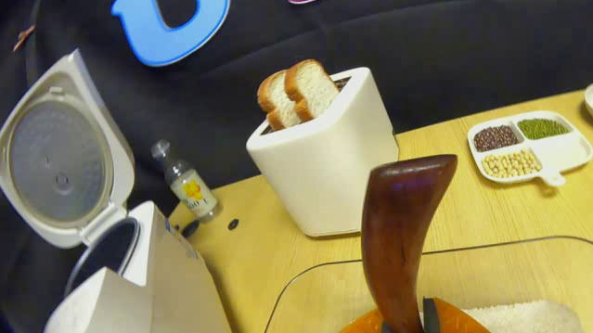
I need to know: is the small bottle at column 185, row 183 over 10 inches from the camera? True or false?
True.
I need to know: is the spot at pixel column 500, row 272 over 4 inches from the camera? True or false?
True.
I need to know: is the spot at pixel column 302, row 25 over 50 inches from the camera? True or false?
False.
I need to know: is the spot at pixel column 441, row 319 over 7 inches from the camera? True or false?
False.
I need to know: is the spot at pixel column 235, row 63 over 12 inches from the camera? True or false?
True.
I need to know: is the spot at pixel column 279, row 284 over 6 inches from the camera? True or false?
True.
